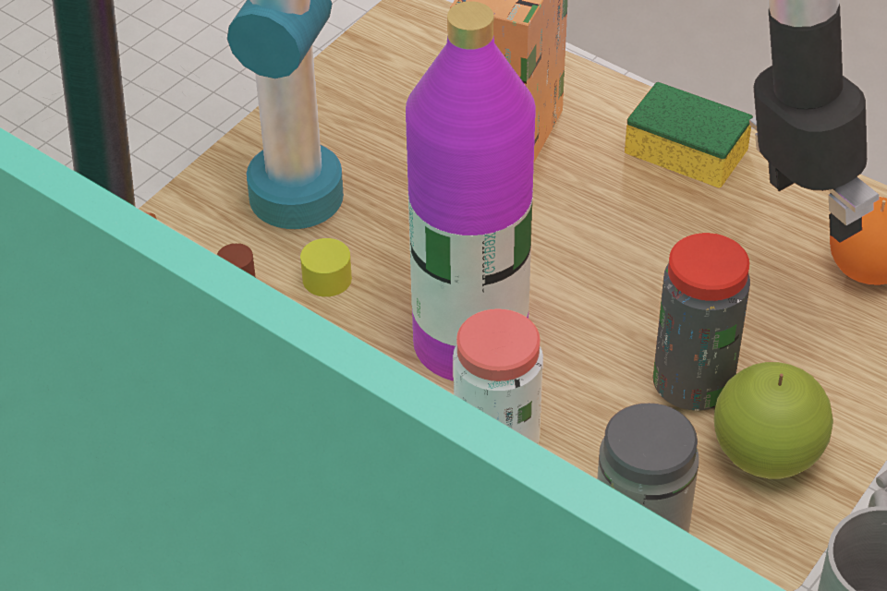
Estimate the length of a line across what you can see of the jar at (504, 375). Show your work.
Real span ≈ 6.0 cm
Endpoints: (454, 373), (541, 377)
Apparent span = sqrt((541 - 454)^2 + (377 - 373)^2) = 87 px
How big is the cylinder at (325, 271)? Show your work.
Real span ≈ 4.6 cm
Endpoints: (323, 238), (328, 296)
Apparent span = sqrt((328 - 323)^2 + (296 - 238)^2) = 58 px
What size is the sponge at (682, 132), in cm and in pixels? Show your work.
Real span ≈ 10.0 cm
Endpoints: (631, 114), (744, 154)
Apparent span = sqrt((744 - 631)^2 + (154 - 114)^2) = 120 px
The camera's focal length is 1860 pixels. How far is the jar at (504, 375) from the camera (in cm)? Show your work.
Depth = focal length * real span / apparent span = 1860 * 6.0 / 87 = 128.3 cm
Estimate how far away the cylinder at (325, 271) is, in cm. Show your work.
Depth = focal length * real span / apparent span = 1860 * 4.6 / 58 = 147.5 cm
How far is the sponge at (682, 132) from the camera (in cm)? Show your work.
Depth = focal length * real span / apparent span = 1860 * 10.0 / 120 = 155.0 cm
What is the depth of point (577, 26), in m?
2.81
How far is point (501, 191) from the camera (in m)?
1.26
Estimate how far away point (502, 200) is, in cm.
126.8
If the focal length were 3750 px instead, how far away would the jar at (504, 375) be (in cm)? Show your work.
Depth = focal length * real span / apparent span = 3750 * 6.0 / 87 = 258.6 cm
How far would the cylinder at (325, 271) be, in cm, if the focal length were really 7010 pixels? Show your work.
Depth = focal length * real span / apparent span = 7010 * 4.6 / 58 = 556.0 cm
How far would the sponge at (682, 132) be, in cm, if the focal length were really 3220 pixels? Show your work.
Depth = focal length * real span / apparent span = 3220 * 10.0 / 120 = 268.3 cm
